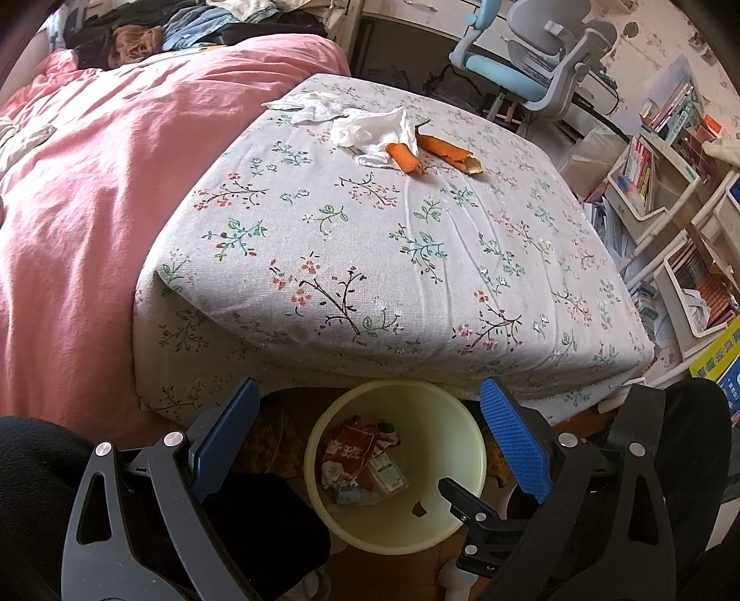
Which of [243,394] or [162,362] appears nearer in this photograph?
[243,394]

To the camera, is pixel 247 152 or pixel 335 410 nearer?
pixel 247 152

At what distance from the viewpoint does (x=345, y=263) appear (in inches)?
7.10

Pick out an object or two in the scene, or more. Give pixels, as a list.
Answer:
- pale yellow bin (450,521)
- office chair (531,64)
- pink duvet (78,194)

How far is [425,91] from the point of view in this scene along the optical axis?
1232mm

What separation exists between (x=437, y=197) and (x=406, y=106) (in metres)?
0.263

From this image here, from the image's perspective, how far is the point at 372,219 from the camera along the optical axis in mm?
211

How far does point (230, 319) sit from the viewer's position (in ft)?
0.572

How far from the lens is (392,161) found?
27.2cm

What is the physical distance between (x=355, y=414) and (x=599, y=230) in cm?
99.1

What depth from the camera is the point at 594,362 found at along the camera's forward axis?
20.3 cm

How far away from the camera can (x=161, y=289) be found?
15.6cm

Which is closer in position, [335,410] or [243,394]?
[243,394]

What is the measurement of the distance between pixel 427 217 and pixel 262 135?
0.193m

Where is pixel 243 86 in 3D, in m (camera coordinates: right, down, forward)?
(-0.168, -0.290, 0.276)

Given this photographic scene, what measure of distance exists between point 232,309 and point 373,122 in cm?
25.5

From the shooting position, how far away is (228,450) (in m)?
0.075

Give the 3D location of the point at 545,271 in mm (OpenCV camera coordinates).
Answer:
(170, -29, 236)
